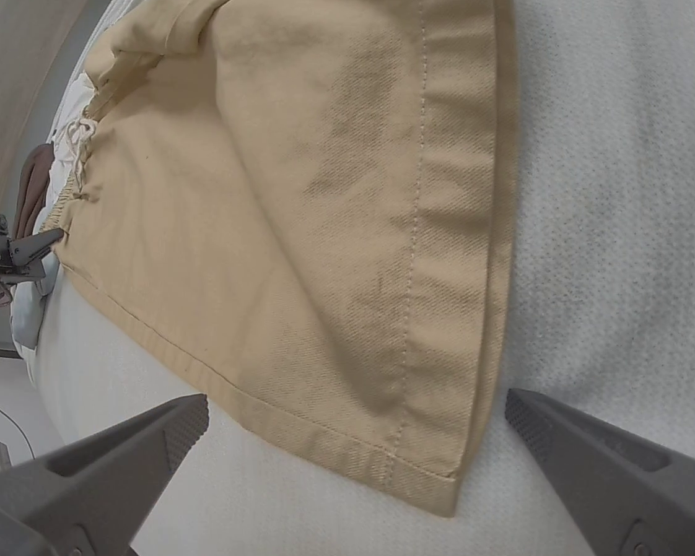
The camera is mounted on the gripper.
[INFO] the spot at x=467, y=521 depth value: 7.7 cm
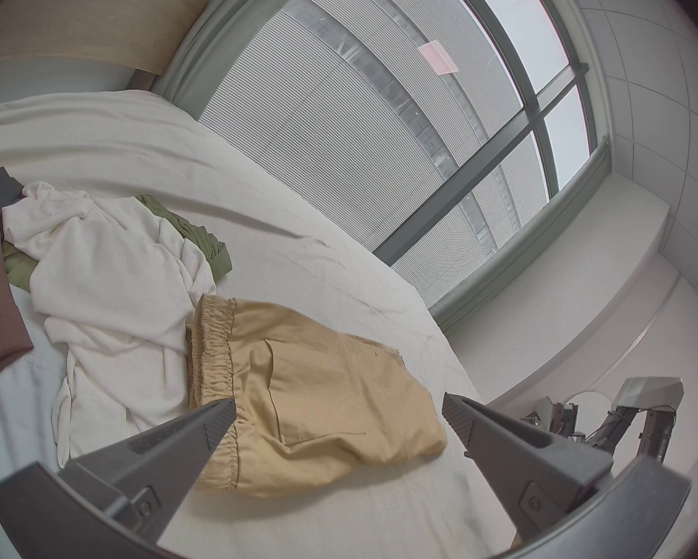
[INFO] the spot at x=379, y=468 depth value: 24.1 cm
